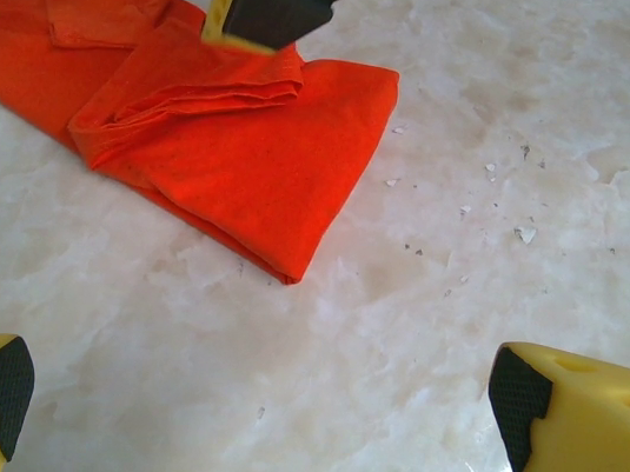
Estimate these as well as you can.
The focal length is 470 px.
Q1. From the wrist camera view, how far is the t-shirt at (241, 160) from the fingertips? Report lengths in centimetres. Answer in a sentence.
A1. Measured at the fingertips, my distance to the t-shirt at (241, 160) is 22.1 centimeters.

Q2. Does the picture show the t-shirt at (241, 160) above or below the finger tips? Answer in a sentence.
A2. In the picture, the t-shirt at (241, 160) is above the finger tips.

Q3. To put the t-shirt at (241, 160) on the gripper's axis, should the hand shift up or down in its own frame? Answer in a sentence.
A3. For pointing at the t-shirt at (241, 160), the required vertical shift in the gripper frame is down.

